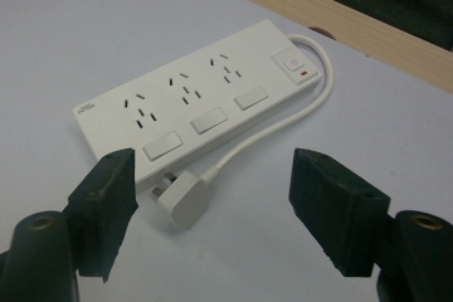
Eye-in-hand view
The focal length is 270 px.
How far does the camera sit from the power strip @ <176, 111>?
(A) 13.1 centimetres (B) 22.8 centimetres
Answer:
B
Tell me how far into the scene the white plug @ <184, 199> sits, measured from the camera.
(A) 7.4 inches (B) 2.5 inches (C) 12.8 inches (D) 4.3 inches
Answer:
A
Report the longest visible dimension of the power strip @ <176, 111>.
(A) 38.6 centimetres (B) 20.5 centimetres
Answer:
B
